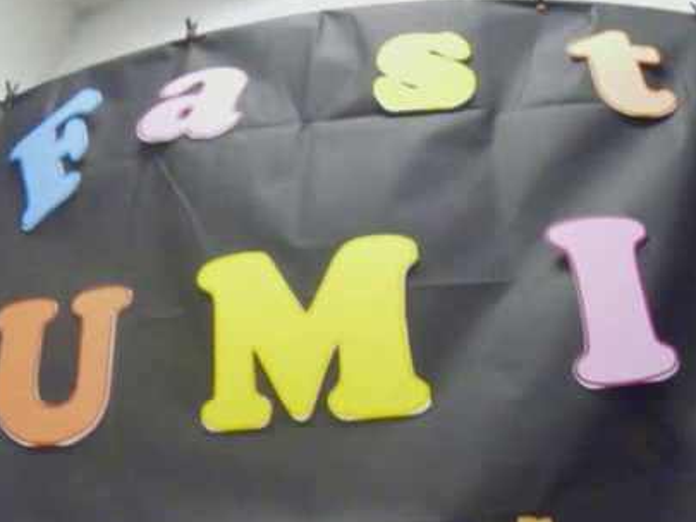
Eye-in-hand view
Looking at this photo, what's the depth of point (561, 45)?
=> 1.061 m
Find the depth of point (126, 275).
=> 0.954 m
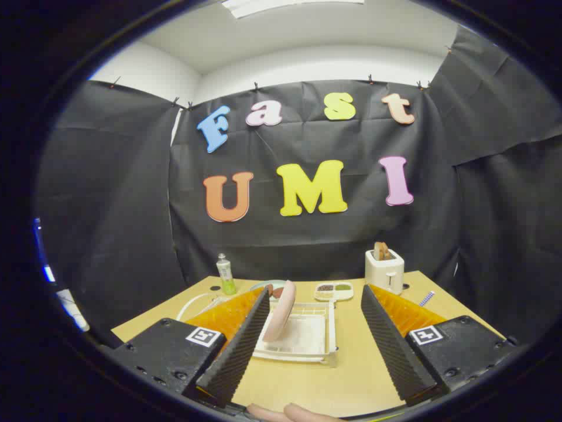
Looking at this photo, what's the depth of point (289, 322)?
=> 0.494 m
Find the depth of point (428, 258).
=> 0.818 m
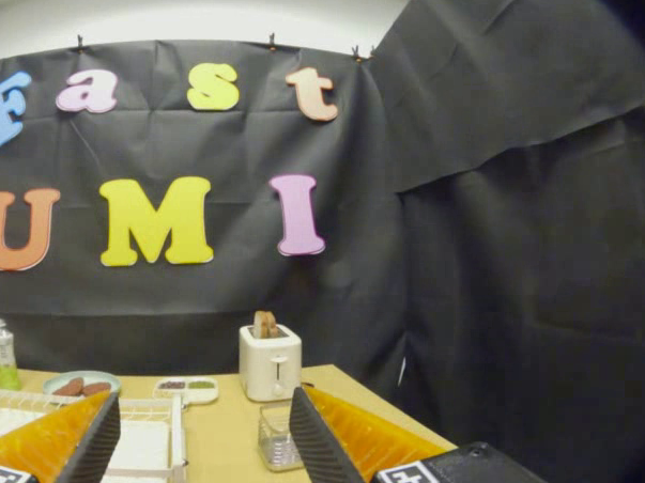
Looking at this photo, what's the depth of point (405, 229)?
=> 1.317 m
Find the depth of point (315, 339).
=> 1.167 m
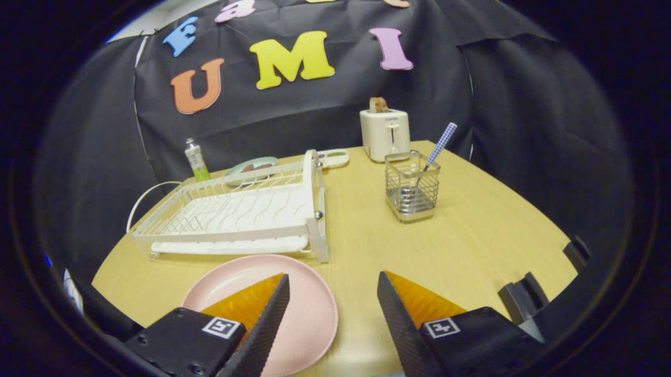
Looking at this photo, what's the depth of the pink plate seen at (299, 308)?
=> 0.187 m
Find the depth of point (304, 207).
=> 0.252 m
